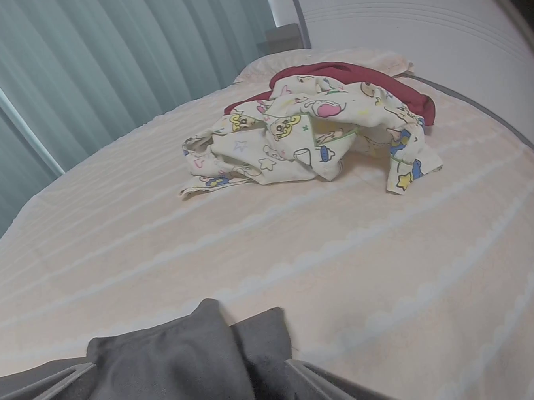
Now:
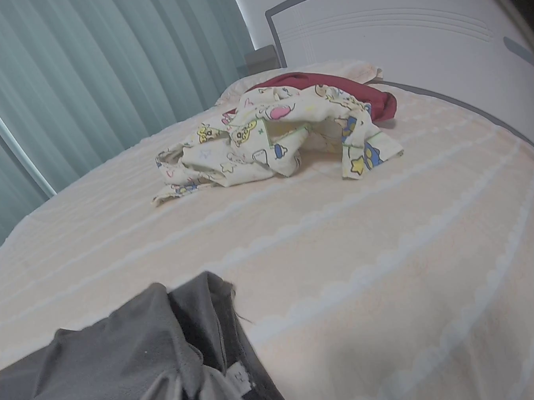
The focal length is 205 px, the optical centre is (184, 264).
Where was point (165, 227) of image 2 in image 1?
[196, 227]
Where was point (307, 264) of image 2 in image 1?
[353, 289]
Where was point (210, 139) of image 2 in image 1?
[244, 128]
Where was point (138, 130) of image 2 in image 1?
[150, 105]
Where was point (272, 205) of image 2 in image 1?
[316, 214]
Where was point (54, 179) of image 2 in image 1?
[62, 157]
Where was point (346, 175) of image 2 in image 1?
[391, 189]
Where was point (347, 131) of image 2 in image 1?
[397, 143]
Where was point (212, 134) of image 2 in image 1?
[247, 122]
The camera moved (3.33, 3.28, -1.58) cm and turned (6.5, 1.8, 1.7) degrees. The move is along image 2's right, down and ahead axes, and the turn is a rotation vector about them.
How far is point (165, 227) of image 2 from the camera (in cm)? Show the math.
Same point in image 1: (196, 227)
Lens distortion: small
Without the rotation = (196, 227) rotated by (-6.5, -1.8, -1.7) degrees = (189, 250)
Parallax in x = 189 - 165 = 24 px
Pixels from centre = 189 - 184 = 5 px
Depth = (focal length * move right - pixels from centre * move ahead) / parallax = (205 * 3.33 - 5 * (-1.58)) / 24 = (682.65 - (-7.9)) / 24 = 690.55 / 24 = 28.8 cm
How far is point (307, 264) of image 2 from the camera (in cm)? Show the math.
Same point in image 1: (353, 289)
Lens distortion: too large to triangulate
Estimated depth ≈ 15.6 cm
